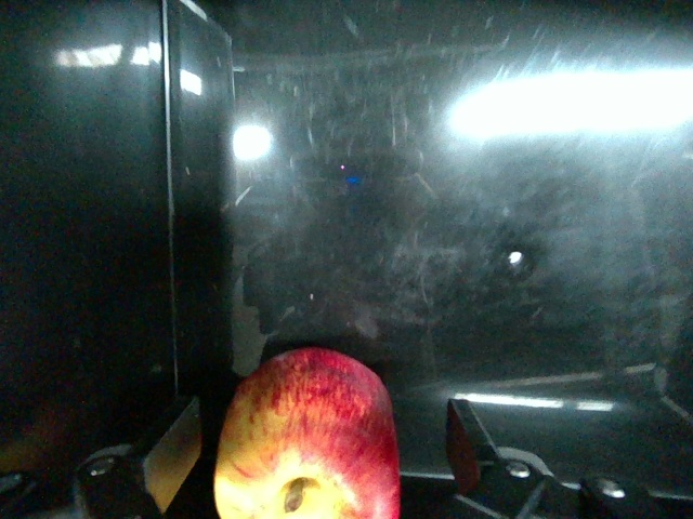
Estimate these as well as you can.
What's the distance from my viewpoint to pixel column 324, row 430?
139 millimetres

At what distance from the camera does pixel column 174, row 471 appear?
129 millimetres

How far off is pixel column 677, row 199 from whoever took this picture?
172 millimetres

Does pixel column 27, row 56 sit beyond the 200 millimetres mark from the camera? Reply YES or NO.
NO

